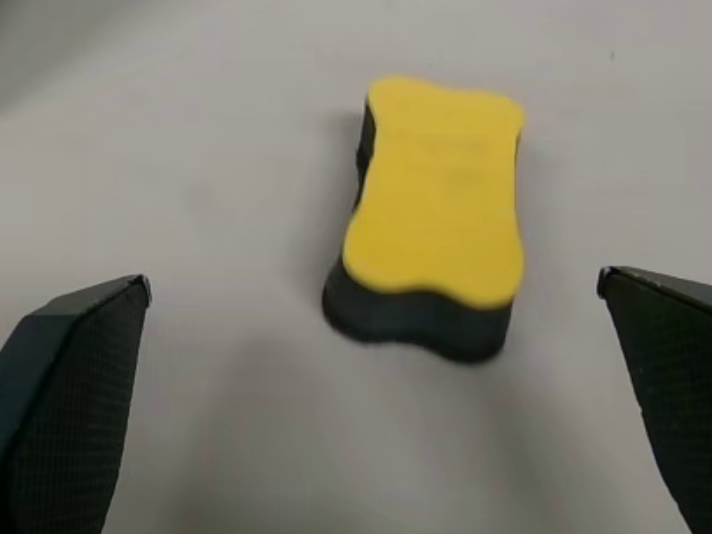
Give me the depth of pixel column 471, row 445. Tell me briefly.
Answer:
12.6 cm from the camera.
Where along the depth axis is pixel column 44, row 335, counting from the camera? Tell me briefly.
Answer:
7.2 cm or so.
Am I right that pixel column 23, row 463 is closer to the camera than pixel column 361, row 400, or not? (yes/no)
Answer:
yes
